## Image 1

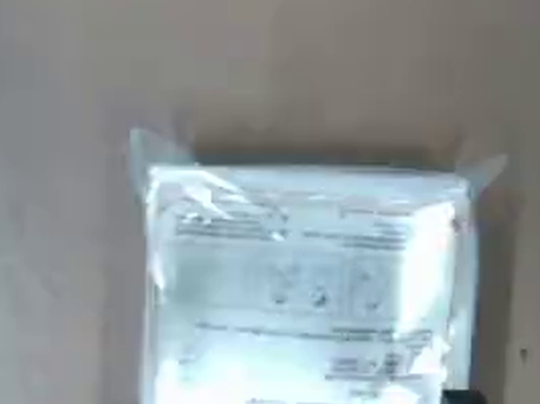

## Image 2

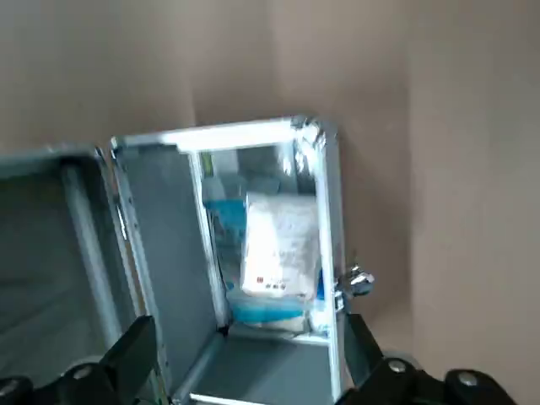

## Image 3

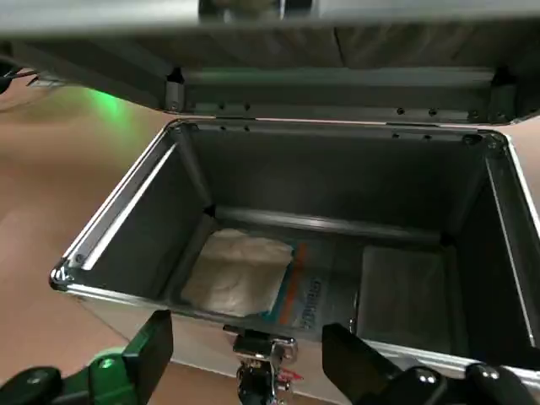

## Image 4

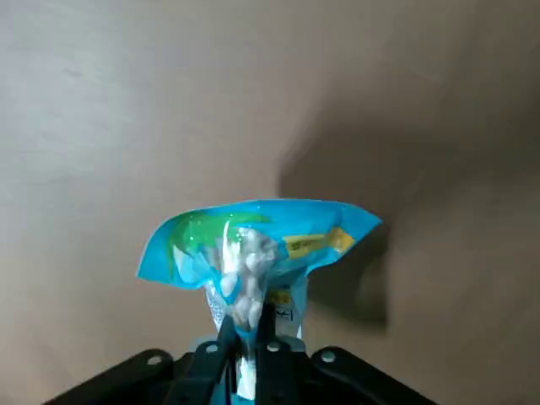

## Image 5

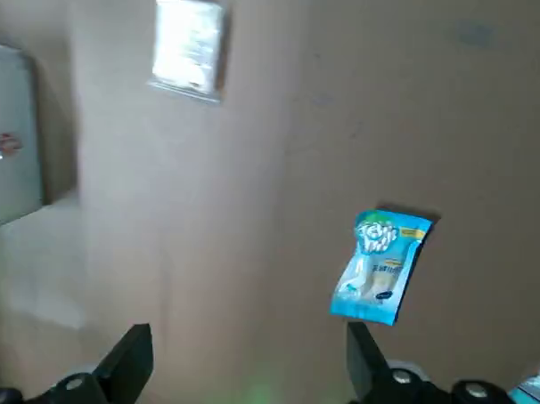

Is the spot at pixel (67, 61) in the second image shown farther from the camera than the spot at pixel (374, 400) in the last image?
Yes

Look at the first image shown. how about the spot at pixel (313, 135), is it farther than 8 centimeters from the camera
Yes

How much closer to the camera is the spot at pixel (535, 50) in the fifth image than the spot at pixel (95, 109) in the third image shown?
23 centimeters

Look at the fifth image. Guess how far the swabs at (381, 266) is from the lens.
Around 46 centimeters

